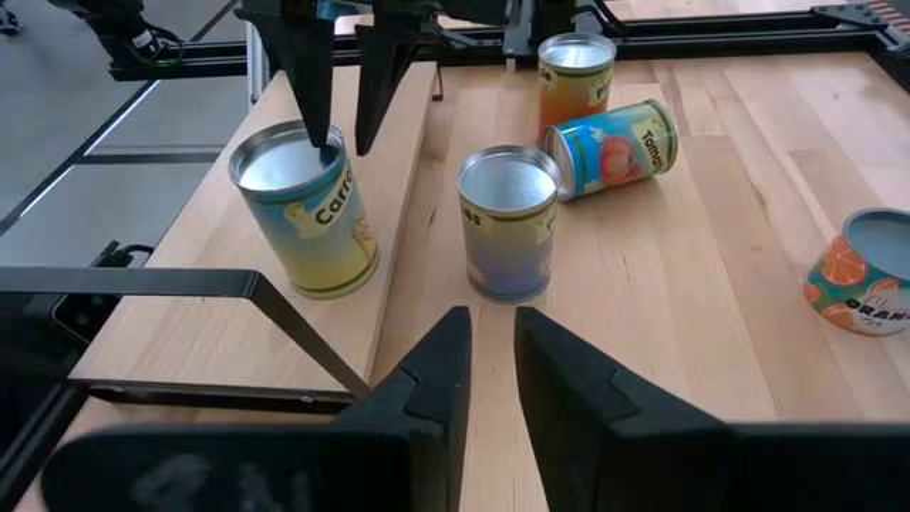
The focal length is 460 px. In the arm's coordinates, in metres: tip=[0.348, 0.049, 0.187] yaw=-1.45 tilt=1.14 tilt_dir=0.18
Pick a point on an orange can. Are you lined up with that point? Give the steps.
Orange can: at (576, 77)
Where the gripper would land if it went straight down: below the image
Offset right in the image ~ 0.082 m
Offset up in the image ~ 0.319 m
Image right, in the arm's axes = (cos(yaw), sin(yaw)) = (cos(-1.45), sin(-1.45)) = (0.121, -0.993)
Image up, in the arm's axes = (-sin(yaw), cos(yaw)) = (0.993, 0.121)
Move = offset right * image right + offset up * image up = 0.082 * (0.121, -0.993) + 0.319 * (0.993, 0.121) = (0.327, -0.043) m
Target = tip + move = (0.348, 0.049) + (0.327, -0.043) = (0.675, 0.006) m
Length of the move = sqrt(0.327**2 + (-0.043)**2) = 0.330 m
Lined up (within 0.02 m)? 0.330 >= 0.02, so no
